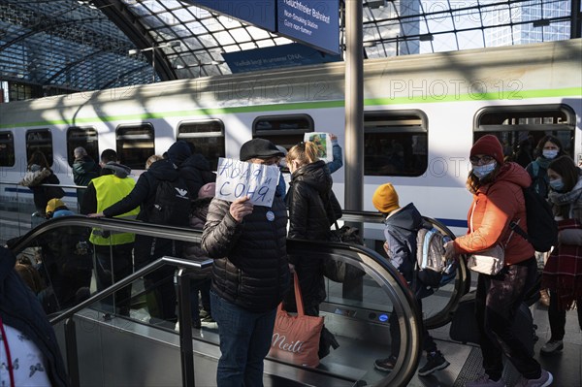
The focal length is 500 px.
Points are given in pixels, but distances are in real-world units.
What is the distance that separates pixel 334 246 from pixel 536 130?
13.8 feet

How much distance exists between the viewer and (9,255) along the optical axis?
4.68 ft

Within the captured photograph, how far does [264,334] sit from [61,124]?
10.1 metres

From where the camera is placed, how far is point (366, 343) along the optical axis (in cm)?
381

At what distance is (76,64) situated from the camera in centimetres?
3984

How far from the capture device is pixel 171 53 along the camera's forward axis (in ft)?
109

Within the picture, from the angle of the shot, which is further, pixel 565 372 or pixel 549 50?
pixel 549 50

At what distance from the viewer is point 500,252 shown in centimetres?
307

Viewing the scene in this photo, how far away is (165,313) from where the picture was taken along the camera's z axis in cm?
384

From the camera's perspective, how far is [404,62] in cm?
695

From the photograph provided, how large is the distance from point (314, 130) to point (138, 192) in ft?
12.0

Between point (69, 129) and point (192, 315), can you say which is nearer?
point (192, 315)

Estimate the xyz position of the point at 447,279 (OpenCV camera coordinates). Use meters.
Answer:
(1.14, 0.63, 3.64)

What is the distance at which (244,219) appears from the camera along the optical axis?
269 cm

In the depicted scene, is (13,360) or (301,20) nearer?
(13,360)

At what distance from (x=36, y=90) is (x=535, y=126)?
44.8 metres

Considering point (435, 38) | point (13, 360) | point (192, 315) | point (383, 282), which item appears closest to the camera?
point (13, 360)

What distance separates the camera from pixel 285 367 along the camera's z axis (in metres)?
3.53

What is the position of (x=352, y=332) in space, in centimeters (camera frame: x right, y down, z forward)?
(49, 111, 401)

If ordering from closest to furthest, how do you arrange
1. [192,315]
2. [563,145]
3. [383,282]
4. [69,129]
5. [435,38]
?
[383,282]
[192,315]
[563,145]
[69,129]
[435,38]

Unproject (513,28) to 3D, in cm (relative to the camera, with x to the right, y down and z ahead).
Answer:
(1175, -870, 2644)

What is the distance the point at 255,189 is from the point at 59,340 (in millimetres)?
2740

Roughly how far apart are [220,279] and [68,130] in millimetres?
9822
